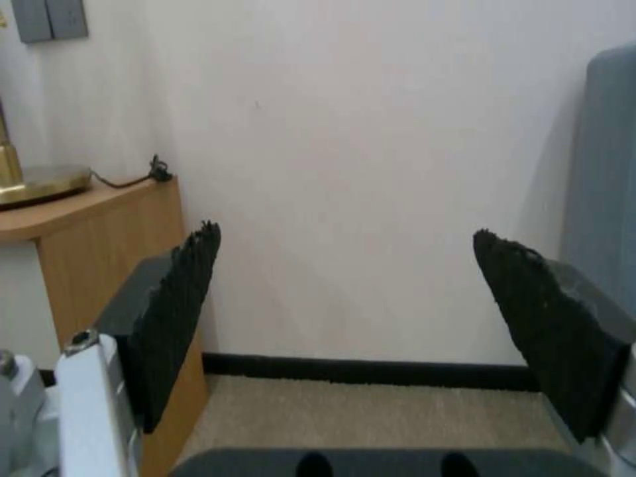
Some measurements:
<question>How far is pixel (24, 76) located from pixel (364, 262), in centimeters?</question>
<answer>91.5 centimeters</answer>
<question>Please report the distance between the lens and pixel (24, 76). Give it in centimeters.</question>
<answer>80.6 centimeters</answer>
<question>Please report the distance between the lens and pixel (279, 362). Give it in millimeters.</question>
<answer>878 millimeters</answer>
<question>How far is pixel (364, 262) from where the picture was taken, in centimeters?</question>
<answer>78.9 centimeters</answer>
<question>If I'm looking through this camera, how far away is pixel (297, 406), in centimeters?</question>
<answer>80.7 centimeters</answer>
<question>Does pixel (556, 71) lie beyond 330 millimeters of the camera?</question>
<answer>yes</answer>
